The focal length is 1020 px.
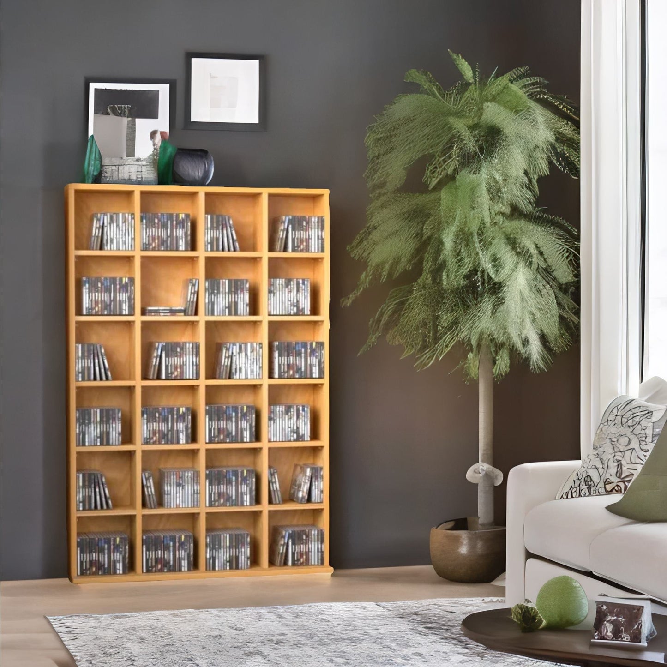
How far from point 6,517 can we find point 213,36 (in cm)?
255

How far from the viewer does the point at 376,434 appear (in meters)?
5.26

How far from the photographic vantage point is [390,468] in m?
5.28

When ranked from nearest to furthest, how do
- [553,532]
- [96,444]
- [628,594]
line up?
[628,594] < [553,532] < [96,444]

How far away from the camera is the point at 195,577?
4.77 meters

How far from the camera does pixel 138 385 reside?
4754mm

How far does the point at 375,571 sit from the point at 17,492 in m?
1.79

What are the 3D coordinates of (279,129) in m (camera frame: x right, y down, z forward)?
(-0.27, -1.03, 5.15)

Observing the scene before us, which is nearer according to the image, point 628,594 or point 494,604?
point 628,594

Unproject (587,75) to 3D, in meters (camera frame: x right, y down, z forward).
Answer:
(1.21, -1.23, 4.88)

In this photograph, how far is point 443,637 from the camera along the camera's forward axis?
370 centimetres

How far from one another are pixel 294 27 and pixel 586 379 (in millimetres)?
2279

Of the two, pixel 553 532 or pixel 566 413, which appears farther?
pixel 566 413

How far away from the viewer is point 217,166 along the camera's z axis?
5.10 m

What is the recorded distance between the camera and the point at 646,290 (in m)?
4.74

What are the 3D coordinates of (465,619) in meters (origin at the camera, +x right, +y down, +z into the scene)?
(0.34, 0.74, 2.63)

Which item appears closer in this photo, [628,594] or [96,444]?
[628,594]

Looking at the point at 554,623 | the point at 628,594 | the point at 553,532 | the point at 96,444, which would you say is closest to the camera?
the point at 554,623

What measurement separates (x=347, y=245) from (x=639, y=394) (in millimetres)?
1671

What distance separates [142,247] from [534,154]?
1853 mm

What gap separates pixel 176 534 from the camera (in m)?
4.80

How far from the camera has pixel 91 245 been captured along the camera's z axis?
4.77 metres

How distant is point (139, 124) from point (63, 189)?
484 millimetres
